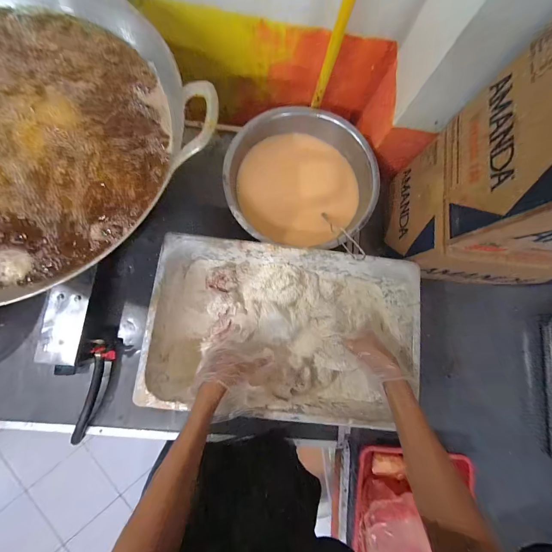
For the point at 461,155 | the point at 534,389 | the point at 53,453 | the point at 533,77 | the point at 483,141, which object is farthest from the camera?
the point at 53,453

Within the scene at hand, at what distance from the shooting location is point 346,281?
0.650 m

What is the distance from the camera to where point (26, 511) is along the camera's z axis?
122.6 cm

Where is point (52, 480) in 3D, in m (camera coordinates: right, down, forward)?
(-1.088, 0.996, 1.283)

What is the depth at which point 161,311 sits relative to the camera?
0.517m

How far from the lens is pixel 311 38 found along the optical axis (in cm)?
59.0

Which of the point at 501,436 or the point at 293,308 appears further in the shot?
the point at 501,436

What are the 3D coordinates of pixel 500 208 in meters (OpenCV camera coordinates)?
(0.304, -0.091, 0.356)

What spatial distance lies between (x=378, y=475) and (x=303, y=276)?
1.554 feet

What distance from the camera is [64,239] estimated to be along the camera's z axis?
1.326 feet

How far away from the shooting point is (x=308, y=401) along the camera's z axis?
22.05 inches

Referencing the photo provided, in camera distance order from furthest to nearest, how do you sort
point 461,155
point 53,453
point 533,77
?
point 53,453 → point 461,155 → point 533,77

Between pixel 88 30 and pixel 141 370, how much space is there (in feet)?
1.960

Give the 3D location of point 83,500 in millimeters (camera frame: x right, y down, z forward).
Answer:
(-947, 1104, 1296)

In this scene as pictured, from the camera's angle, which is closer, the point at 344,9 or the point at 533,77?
the point at 533,77

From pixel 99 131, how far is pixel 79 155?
2.12 inches

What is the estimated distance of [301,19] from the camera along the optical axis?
22.18 inches

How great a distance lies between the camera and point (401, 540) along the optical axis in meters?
0.532

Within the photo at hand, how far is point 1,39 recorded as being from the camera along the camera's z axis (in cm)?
43.7

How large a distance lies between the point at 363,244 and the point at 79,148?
63.8 centimetres

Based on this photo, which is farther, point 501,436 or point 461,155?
point 501,436

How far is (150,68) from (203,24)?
0.809 feet

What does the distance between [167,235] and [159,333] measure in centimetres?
19.5
